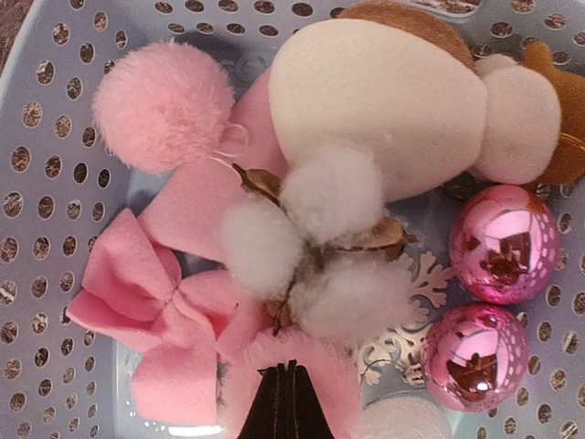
The cotton sprig seen at (315, 248) is how far from the camera in cm? Number only.

10.0

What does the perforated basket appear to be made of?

The basket appears to be made of plastic.

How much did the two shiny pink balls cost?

The photo cannot show their price.

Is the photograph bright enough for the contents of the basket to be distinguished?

Yes, it is adequately lit.

Which one is closer up, the cream plush toy seen at (384, 101) or the pink felt bow seen at (138, 315)?

cream plush toy

